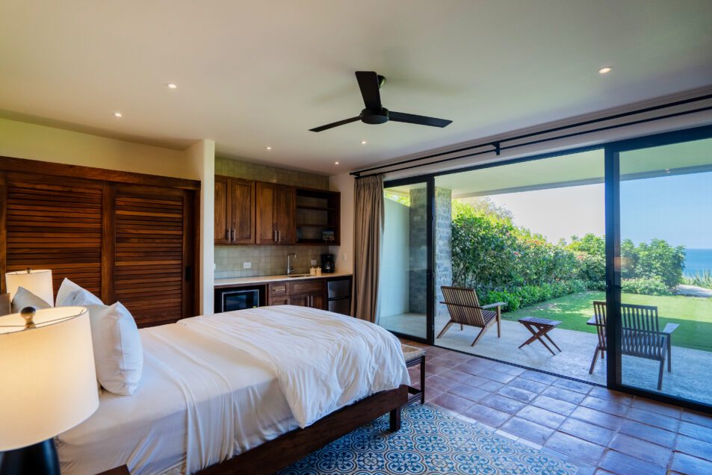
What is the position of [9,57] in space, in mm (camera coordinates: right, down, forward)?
(-2324, -1204, 2333)

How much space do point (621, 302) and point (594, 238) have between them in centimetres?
519

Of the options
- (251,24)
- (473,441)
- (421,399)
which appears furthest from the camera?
(421,399)

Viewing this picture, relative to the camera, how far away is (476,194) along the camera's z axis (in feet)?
24.2

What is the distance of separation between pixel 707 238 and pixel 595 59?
73.1 inches

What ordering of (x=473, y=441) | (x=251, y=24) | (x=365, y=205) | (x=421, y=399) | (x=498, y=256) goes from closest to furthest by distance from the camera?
(x=251, y=24), (x=473, y=441), (x=421, y=399), (x=365, y=205), (x=498, y=256)

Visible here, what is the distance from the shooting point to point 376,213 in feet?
17.6

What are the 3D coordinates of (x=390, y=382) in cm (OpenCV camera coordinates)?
(24, 101, 247)

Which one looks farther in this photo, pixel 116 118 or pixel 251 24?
pixel 116 118

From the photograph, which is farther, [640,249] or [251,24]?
[640,249]

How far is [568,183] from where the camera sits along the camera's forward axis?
638 centimetres

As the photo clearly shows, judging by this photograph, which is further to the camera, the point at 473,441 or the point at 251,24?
the point at 473,441

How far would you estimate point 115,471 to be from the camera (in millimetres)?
1241

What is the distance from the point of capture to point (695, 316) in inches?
121

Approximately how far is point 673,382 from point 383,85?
140 inches

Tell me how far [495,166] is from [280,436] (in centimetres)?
389

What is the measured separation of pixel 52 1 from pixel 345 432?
2908 millimetres

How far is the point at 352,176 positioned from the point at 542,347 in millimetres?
3813

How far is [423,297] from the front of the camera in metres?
5.17

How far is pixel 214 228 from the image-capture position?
182 inches

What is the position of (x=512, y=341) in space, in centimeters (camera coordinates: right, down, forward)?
(232, 155, 529)

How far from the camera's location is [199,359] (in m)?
2.00

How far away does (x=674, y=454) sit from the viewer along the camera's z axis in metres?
2.38
